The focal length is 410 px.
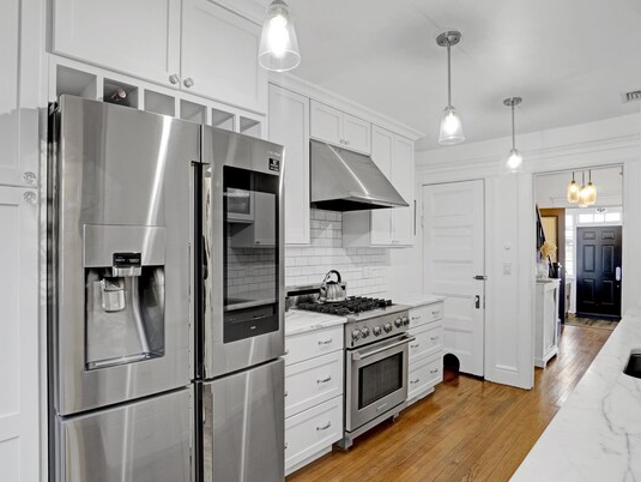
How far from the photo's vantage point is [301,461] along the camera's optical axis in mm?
2469

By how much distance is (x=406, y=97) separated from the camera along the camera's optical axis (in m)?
3.31

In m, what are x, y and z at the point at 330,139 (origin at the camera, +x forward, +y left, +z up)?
(3.20, -0.07, 0.78)

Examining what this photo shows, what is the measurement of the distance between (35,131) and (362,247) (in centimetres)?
282

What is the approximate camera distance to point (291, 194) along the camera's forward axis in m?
2.81

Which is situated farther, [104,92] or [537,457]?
[104,92]

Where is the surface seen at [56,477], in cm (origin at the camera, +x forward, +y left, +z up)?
(127, 87, -78)

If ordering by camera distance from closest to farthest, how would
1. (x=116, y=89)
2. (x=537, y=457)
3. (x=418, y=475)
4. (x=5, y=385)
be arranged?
(x=537, y=457), (x=5, y=385), (x=116, y=89), (x=418, y=475)

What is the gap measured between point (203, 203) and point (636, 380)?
159 cm

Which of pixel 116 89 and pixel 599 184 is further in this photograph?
pixel 599 184

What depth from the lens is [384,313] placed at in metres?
3.07

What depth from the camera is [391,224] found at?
3.82m

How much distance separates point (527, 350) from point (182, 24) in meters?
4.07

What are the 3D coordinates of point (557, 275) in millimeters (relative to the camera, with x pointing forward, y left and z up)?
(7210, -4085, -602)

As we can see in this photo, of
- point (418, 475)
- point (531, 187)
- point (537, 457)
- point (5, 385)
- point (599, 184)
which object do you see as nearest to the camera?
point (537, 457)

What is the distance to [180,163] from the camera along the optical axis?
1.53 meters

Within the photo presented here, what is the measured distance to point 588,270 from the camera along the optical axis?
26.9 feet

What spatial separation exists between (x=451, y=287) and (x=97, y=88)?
4065mm

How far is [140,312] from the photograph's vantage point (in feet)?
4.78

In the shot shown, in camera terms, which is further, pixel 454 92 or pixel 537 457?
pixel 454 92

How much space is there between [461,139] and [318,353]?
1.52m

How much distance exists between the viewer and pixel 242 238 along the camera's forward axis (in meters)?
1.76

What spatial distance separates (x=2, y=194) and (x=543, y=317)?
5130 millimetres
